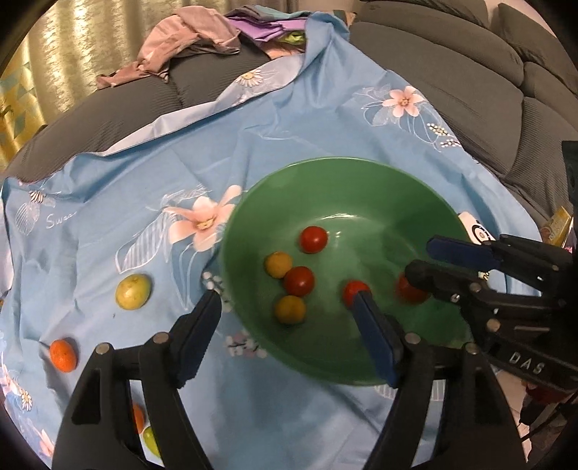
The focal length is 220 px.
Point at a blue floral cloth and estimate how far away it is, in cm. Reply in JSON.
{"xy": [151, 208], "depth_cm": 28.7}
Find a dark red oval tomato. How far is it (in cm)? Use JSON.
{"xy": [314, 239], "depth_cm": 22.6}
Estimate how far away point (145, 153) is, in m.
0.390
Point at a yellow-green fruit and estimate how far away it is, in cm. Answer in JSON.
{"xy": [133, 291], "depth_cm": 18.5}
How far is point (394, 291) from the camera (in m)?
0.204
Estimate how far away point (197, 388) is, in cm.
15.3
